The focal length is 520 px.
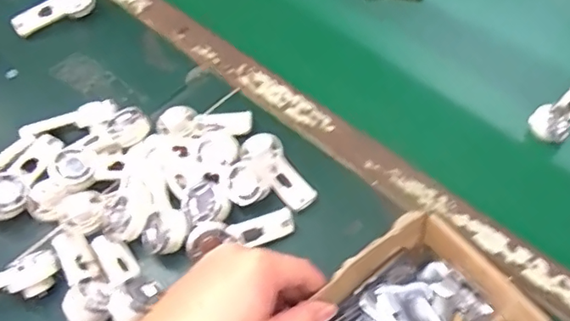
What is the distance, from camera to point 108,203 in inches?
20.36

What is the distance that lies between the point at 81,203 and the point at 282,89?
23.3 centimetres

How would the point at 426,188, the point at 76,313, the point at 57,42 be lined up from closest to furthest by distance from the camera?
the point at 76,313 < the point at 426,188 < the point at 57,42

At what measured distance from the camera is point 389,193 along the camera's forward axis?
0.518 meters

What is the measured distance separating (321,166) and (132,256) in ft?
0.643

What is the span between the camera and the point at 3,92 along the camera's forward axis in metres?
0.623

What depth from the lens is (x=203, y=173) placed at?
0.523 meters

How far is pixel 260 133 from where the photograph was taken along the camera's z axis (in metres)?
0.539

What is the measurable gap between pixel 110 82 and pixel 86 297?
263 millimetres

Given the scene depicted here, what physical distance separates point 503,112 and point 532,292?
0.822ft

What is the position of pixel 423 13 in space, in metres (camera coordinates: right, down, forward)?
(0.187, -0.199, 0.681)

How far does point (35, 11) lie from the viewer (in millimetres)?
656

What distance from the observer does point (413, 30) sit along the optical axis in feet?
2.208

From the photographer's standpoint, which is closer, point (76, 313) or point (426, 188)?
point (76, 313)

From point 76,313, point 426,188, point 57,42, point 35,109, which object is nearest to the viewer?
point 76,313

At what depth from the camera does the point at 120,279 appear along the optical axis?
1.523 ft

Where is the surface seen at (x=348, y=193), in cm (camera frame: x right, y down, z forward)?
(6.5, 3.3, 52.6)

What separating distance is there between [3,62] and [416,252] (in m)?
0.513

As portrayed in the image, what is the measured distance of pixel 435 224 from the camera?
43.8 centimetres

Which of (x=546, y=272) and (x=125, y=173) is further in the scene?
(x=125, y=173)

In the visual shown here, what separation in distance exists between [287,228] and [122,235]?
5.66 inches

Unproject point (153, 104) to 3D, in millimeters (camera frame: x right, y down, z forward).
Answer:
(-144, -63, 604)

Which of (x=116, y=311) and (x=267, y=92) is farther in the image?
(x=267, y=92)
